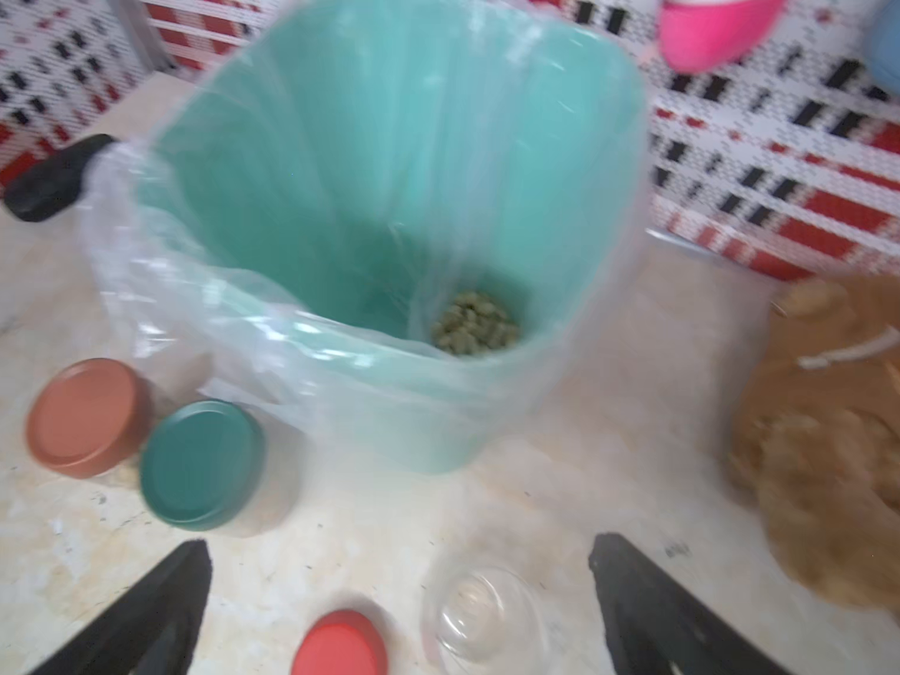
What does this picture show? A green bin lined with a clear plastic bag, with a small pile of greenish pieces inside, stands on a pale surface among several lidded containers, a clear round object and a brown furry item, with a red, black and white patterned backdrop behind.
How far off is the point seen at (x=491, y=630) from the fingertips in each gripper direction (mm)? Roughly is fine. The gripper-frame move from the fingertips to the point seen at (x=491, y=630) is 74 mm right, 238 mm down and 125 mm forward.
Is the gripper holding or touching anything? No, the gripper's fingers are open and don't appear to be holding or touching anything.
